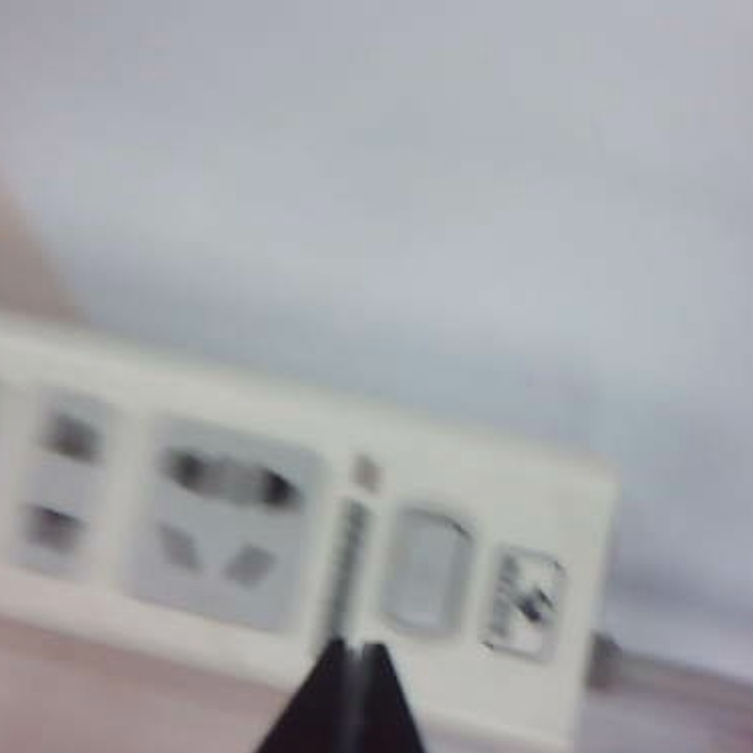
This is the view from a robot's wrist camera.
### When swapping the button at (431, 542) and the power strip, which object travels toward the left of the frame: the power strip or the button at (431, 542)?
the button

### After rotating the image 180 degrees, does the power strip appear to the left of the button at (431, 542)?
no

